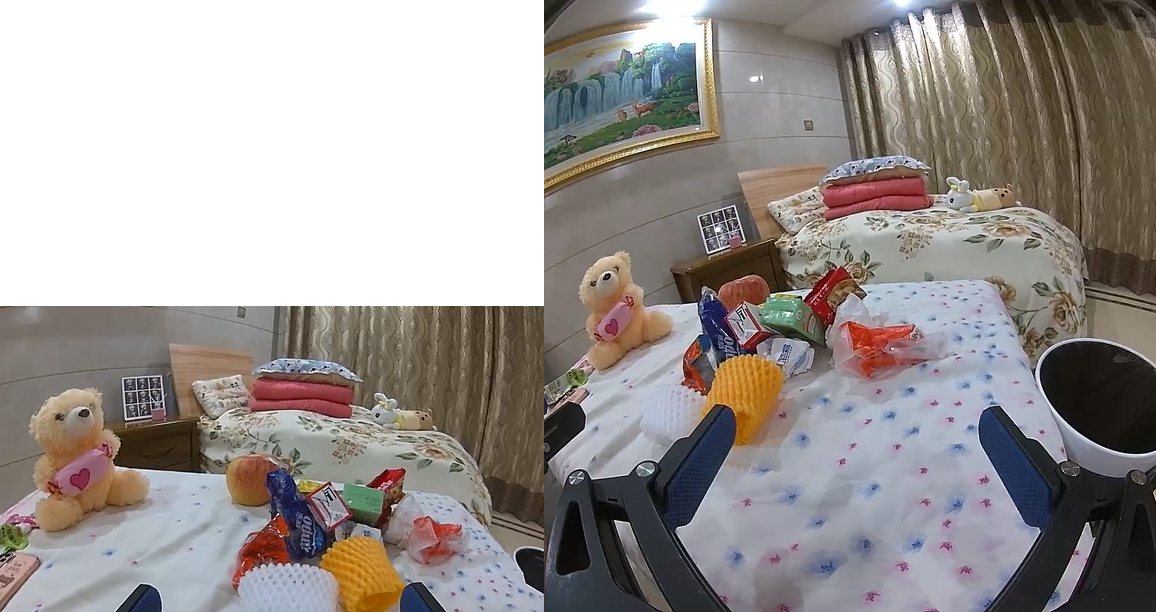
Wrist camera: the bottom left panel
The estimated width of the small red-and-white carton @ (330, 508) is 4 cm.
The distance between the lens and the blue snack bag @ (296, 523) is 31 cm.
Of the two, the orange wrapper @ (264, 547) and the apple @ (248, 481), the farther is the apple.
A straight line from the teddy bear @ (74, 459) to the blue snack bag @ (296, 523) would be 33 cm long.
